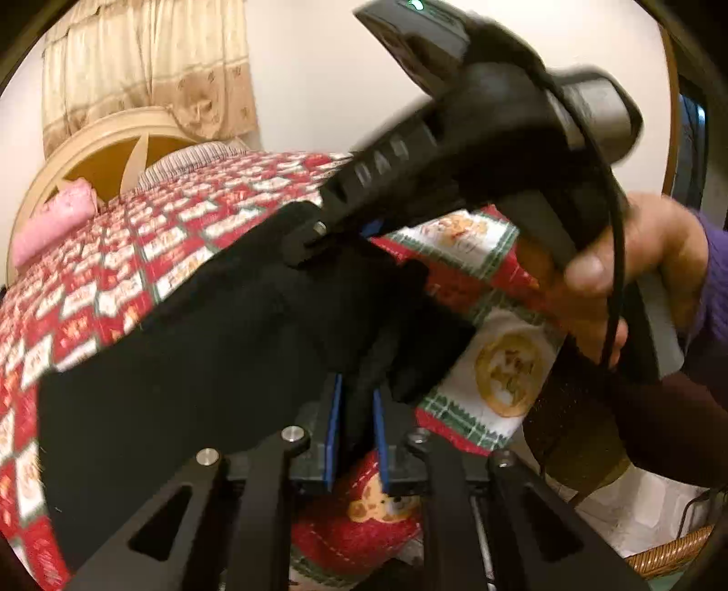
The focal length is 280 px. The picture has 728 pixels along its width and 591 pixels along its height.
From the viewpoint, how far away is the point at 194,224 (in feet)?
1.370

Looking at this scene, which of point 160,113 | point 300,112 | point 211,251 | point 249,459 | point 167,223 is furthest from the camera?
point 300,112

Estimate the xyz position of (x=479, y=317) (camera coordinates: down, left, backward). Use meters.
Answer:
(0.005, -0.075, -0.157)

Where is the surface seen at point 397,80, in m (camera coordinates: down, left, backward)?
(-1.207, -0.222, -1.089)

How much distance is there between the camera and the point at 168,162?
108.0 cm

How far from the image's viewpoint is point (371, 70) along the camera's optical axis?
1.130 m

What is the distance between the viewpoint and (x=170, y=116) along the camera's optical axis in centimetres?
112.7

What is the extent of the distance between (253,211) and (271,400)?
392mm

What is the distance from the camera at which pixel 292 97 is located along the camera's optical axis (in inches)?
65.58

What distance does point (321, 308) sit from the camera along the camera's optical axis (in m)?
0.141

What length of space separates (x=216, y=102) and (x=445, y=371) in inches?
82.28

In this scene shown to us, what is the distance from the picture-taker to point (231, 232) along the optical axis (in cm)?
35.7

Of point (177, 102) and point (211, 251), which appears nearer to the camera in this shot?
point (211, 251)

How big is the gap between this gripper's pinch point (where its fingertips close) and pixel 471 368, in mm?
62

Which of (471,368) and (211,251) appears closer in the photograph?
(471,368)

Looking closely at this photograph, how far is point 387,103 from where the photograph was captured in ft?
4.037

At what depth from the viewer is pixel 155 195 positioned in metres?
0.769

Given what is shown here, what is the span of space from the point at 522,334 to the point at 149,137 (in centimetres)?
197.4

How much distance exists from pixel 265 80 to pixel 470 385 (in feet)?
7.575

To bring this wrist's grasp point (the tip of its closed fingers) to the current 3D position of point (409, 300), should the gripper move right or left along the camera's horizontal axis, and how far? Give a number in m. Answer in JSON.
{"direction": "right", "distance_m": 0.030}

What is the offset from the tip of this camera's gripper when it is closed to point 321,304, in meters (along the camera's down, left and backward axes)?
(-0.037, 0.018, -0.012)

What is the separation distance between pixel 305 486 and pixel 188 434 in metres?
0.074

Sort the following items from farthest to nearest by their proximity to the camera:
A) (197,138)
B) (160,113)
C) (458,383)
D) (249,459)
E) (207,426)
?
(197,138), (160,113), (458,383), (207,426), (249,459)

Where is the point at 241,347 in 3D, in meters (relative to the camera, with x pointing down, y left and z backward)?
(0.018, 0.054, -0.123)

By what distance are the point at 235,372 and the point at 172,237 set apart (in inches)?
16.06

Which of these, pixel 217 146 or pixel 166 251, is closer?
pixel 166 251

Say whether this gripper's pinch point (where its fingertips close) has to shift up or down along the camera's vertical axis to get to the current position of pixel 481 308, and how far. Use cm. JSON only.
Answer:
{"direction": "up", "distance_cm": 3.5}
